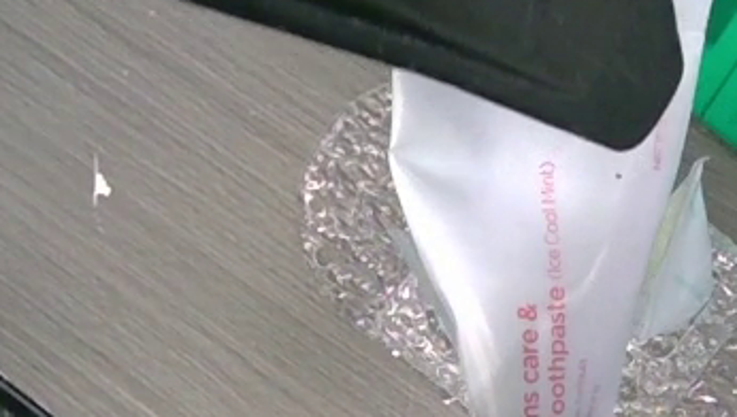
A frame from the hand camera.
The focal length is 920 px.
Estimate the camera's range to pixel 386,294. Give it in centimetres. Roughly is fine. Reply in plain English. The distance between the lens and pixel 386,294 is 41 cm.
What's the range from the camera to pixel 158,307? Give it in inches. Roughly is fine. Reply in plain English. Pixel 158,307 appears at a camera distance of 17 in.
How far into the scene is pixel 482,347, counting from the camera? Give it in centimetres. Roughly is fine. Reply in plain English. From the lens, pixel 482,347 is about 13 cm away.
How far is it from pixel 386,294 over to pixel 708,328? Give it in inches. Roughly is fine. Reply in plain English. The Euclidean distance from pixel 386,294 to pixel 708,328 measures 6 in.
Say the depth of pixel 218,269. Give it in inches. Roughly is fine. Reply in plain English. Pixel 218,269 appears at a camera distance of 17 in.
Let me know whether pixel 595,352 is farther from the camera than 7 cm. Yes
